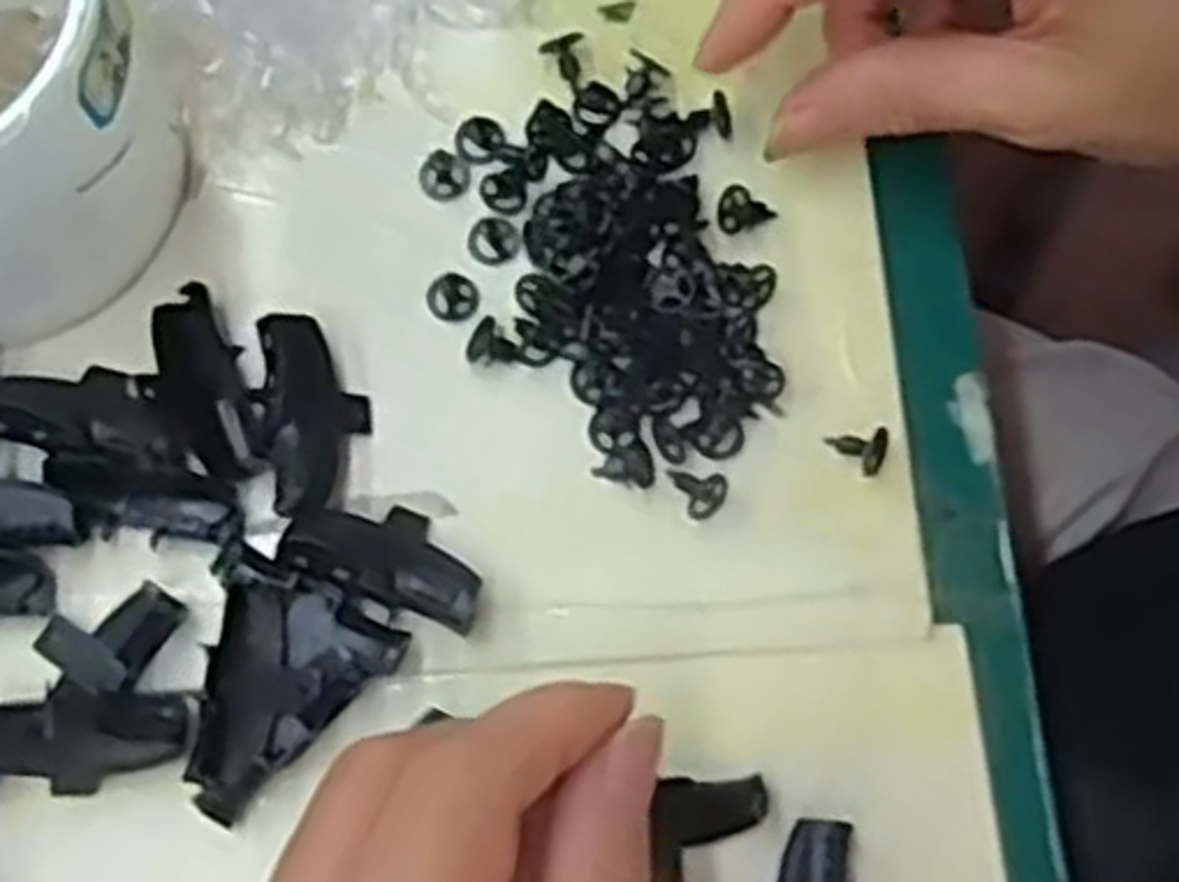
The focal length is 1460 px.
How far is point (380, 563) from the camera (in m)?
0.290
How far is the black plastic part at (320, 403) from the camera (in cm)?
30.5
